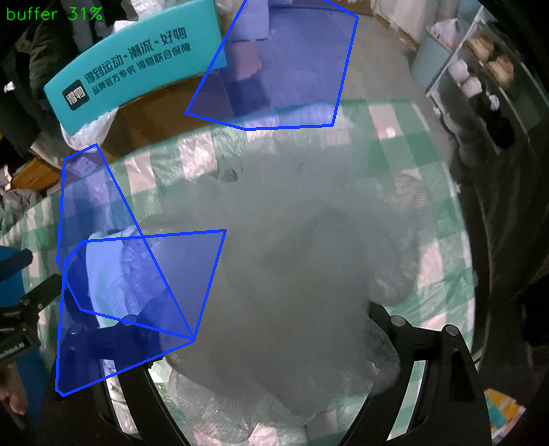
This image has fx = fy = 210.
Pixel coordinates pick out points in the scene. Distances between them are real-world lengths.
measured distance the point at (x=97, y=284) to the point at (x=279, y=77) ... 79.8cm.
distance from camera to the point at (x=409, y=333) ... 5.9cm.
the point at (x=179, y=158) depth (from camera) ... 16.8cm.
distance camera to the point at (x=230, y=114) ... 45.2cm.
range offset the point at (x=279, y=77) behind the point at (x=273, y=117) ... 47.6cm.
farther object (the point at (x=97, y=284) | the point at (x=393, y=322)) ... The point at (x=97, y=284).
